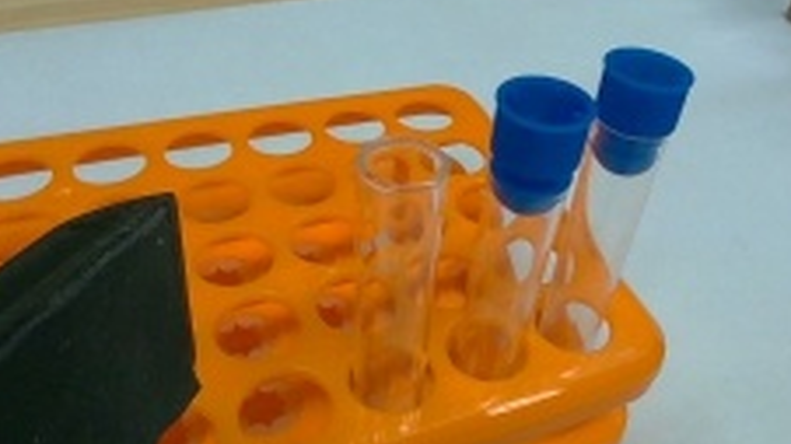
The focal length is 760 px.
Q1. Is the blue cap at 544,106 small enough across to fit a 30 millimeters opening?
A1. yes

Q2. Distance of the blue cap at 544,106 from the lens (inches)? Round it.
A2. roughly 5 inches

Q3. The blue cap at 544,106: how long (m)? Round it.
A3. roughly 0.02 meters

